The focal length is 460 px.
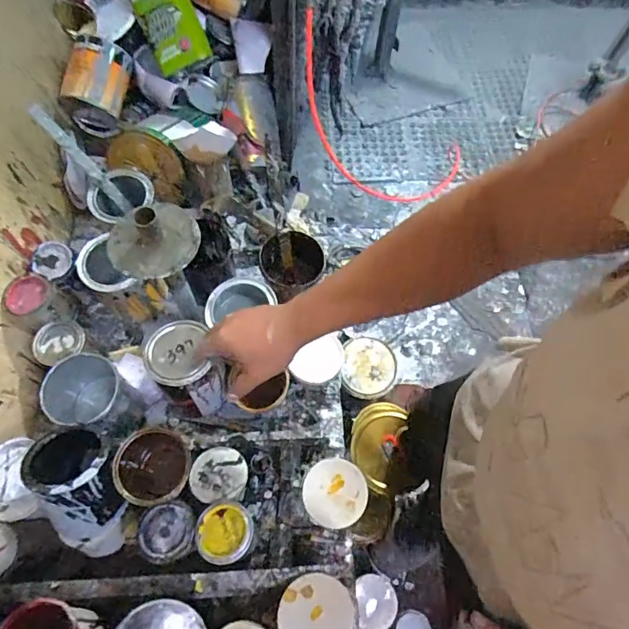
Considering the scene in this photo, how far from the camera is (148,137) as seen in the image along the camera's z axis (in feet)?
2.813

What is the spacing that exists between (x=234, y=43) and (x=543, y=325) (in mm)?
1299

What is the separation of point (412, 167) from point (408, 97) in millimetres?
371

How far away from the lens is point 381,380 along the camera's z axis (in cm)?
120.4

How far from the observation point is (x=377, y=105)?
192.5 cm

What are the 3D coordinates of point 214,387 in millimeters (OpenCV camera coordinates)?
(-155, 113, 709)

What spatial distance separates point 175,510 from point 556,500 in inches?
19.68

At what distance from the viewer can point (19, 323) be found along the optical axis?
746 millimetres

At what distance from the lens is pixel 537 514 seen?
0.321 meters

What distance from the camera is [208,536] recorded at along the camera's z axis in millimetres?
606

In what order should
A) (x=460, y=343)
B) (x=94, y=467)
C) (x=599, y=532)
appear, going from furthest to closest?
1. (x=460, y=343)
2. (x=94, y=467)
3. (x=599, y=532)

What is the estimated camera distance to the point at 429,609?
1172mm

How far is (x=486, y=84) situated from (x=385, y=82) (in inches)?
19.15

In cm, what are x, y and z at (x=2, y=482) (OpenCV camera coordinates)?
(-42.1, 22.7, 62.1)

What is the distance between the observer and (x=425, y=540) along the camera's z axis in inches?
48.64

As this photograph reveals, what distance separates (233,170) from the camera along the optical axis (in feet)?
3.577

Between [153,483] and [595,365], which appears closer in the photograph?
[595,365]

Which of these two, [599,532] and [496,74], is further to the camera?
[496,74]

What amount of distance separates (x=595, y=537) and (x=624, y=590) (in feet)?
0.093

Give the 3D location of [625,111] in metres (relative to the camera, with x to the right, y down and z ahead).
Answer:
(0.198, -0.129, 0.293)

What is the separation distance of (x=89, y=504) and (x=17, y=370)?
0.285 meters

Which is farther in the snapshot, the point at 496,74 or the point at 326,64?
the point at 496,74

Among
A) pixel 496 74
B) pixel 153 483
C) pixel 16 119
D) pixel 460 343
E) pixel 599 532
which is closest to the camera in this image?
pixel 599 532
